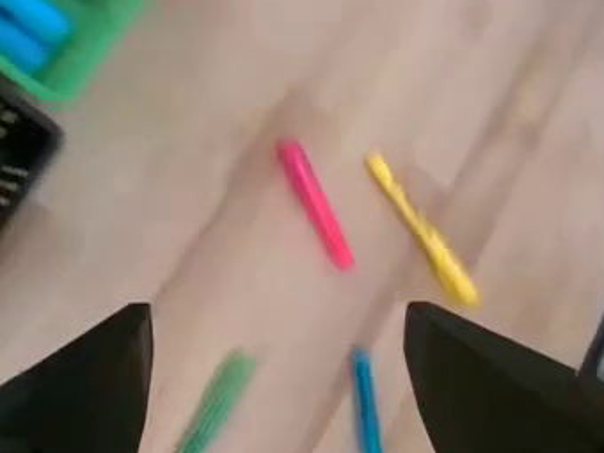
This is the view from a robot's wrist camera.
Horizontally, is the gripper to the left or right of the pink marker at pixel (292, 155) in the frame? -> left
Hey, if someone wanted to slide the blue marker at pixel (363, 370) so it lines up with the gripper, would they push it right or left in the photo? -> left
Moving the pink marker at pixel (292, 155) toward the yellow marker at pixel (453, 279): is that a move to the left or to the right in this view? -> right
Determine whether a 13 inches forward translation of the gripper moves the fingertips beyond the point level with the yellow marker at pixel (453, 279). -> yes
